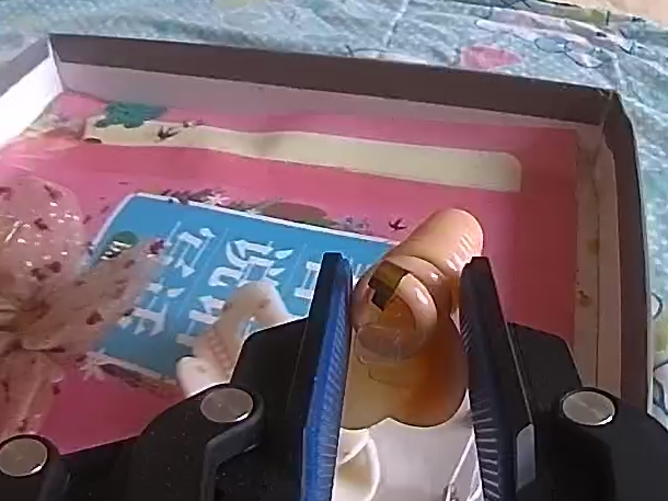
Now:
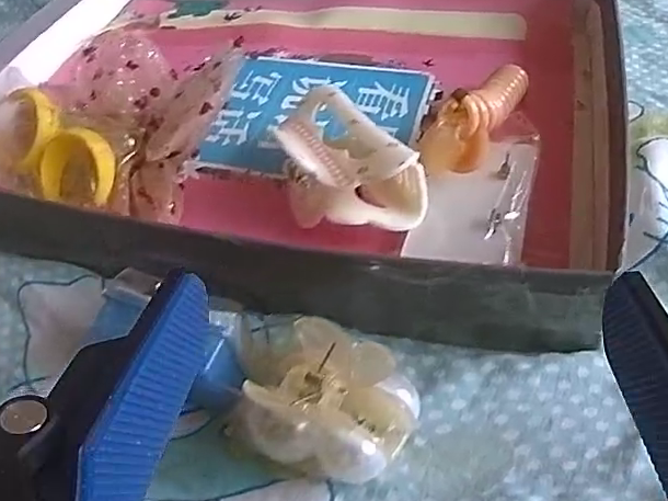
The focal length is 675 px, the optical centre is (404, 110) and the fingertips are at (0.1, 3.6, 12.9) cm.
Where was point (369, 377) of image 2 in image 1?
out of view
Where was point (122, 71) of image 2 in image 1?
[28, 229]
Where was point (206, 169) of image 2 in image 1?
[113, 368]
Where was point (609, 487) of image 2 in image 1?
out of view
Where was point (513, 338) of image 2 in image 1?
out of view
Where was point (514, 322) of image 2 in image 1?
out of view
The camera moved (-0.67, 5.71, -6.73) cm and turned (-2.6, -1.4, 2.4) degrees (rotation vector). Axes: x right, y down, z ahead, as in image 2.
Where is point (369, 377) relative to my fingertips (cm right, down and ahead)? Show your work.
Match in image 1: out of view, so can't triangulate
Depth by eye: about 16.1 cm
Right of the camera: about -0.9 cm
Down from the camera: about 6.8 cm
Offset = (right, down, depth) - fingertips = (-0.9, 6.8, 16.1) - (0.1, 3.6, 12.9) = (-1.0, 3.2, 3.2) cm
Is that point where the fingertips would close? no
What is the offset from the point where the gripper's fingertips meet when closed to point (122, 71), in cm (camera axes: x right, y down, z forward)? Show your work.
Match in image 1: (28, 229)
Lens distortion: too large to triangulate
Depth by eye: about 27.2 cm
Right of the camera: about -12.2 cm
Down from the camera: about -1.7 cm
Offset = (right, down, depth) - fingertips = (-12.2, -1.7, 27.2) - (0.1, 3.6, 12.9) = (-12.3, -5.3, 14.3) cm
Is that point where the fingertips would close? no
